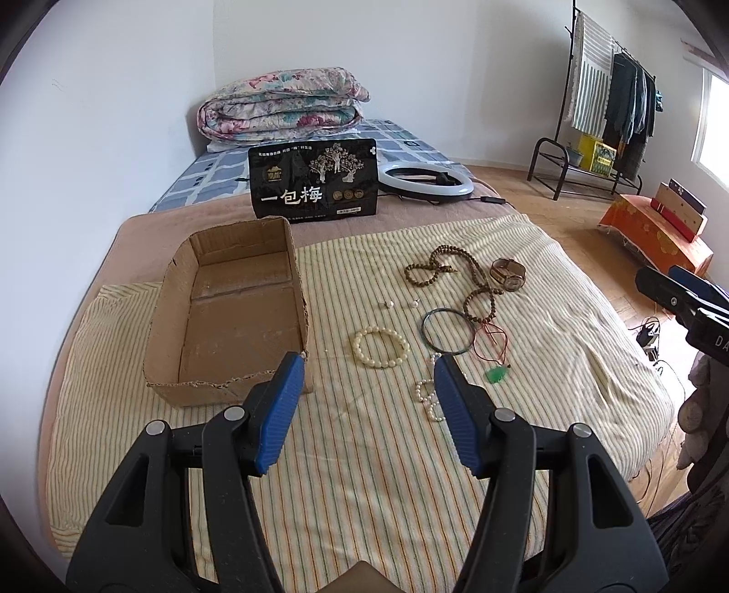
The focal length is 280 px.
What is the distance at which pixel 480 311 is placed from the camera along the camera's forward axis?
0.36 meters

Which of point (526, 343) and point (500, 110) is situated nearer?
point (526, 343)

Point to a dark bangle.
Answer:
(449, 330)

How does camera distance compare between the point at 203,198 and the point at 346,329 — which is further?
the point at 203,198

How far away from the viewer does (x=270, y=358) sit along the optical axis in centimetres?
29.1

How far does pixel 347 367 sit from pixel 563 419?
10.28 inches

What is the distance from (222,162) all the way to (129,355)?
86.7cm

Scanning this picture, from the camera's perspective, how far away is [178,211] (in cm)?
54.9

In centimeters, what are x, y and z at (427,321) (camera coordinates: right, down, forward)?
(7.7, 4.1, 34.3)

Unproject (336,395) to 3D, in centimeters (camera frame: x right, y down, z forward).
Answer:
(-3.0, 10.8, 26.8)

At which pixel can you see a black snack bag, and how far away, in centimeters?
(315, 182), 48.2 centimeters

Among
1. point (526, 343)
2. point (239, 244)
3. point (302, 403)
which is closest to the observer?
point (302, 403)

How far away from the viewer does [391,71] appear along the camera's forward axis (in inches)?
52.18

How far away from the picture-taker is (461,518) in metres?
0.18

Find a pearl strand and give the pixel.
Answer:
(426, 394)

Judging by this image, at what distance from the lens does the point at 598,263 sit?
104.6cm

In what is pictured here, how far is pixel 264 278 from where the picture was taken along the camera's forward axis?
385 millimetres

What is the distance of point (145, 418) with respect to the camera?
0.22 m

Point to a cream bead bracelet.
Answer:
[380, 346]

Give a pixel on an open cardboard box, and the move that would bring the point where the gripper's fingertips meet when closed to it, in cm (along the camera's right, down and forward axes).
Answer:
(237, 314), offset (-16.5, -0.1, 20.3)

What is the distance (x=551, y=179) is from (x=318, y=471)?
247.9 cm

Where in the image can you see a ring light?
[426, 180]

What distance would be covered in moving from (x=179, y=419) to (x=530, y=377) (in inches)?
15.81
